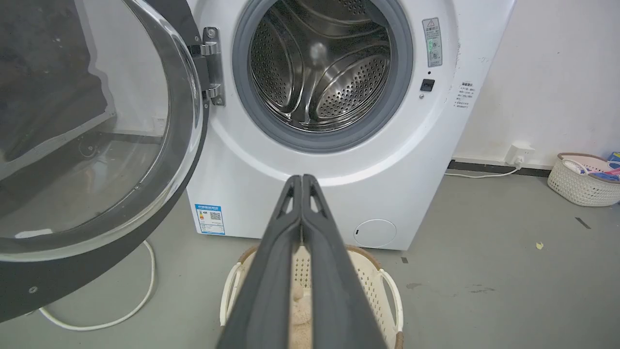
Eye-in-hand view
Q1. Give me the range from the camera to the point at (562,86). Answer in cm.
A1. Somewhere near 91.3 cm.

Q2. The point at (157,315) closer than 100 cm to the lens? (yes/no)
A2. Yes.

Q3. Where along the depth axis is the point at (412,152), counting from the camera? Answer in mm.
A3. The depth is 505 mm.

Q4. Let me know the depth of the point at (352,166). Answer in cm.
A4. About 54.9 cm from the camera.

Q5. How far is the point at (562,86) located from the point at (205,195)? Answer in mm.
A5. approx 1409 mm

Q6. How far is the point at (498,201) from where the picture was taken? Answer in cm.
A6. The camera is 95.1 cm from the point at (498,201).

